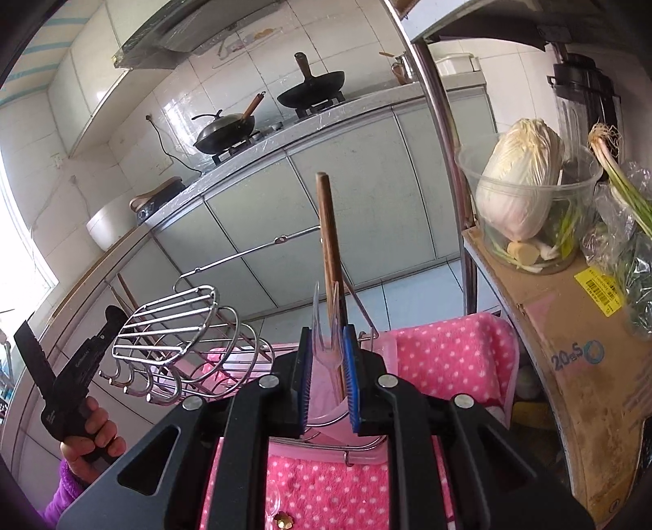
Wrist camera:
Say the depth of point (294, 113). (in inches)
About 46.0in
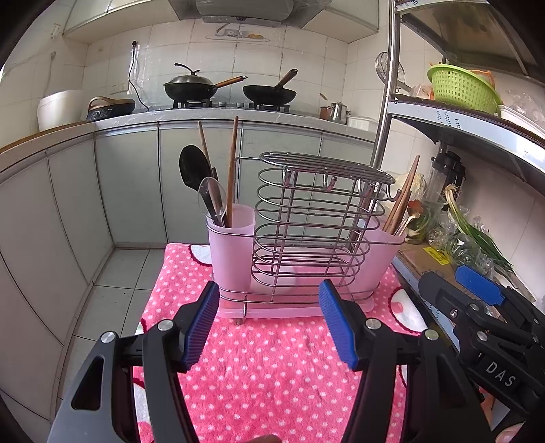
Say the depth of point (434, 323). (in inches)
About 13.3in
